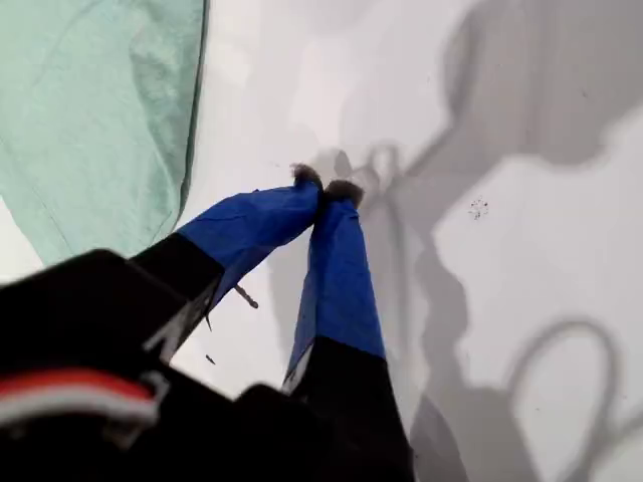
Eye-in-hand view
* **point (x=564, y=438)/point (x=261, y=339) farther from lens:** point (x=261, y=339)
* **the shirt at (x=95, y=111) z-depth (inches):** 10.7
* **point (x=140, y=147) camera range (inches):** 10.1
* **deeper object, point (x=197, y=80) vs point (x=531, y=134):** point (x=197, y=80)
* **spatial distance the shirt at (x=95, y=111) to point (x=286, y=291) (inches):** 5.8
